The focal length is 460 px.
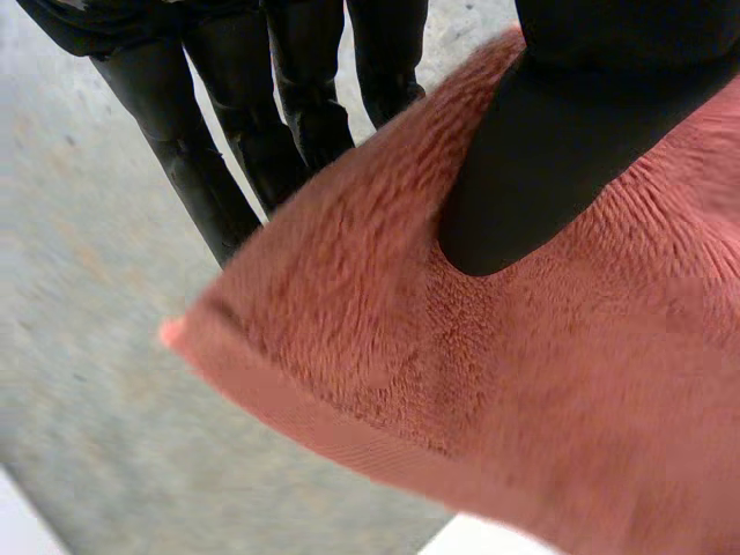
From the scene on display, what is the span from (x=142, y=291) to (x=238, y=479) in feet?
0.920

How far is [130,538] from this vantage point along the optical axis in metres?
0.564

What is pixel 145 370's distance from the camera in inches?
23.38

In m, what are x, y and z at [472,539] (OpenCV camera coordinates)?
(0.126, 0.322, 0.561)

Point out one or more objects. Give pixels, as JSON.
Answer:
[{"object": "towel", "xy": [520, 383]}]

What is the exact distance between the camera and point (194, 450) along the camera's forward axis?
59.1 centimetres

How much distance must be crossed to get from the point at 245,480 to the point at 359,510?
15.8cm

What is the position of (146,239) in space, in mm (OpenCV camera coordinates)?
(-308, -57, 618)

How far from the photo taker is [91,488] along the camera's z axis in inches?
22.21

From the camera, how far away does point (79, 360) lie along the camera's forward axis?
1.911 ft

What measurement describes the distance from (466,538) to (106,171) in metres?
0.684

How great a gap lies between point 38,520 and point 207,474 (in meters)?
0.196

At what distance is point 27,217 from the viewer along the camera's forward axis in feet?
1.958

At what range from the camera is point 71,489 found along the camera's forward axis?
0.560 meters

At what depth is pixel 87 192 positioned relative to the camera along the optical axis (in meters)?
0.614
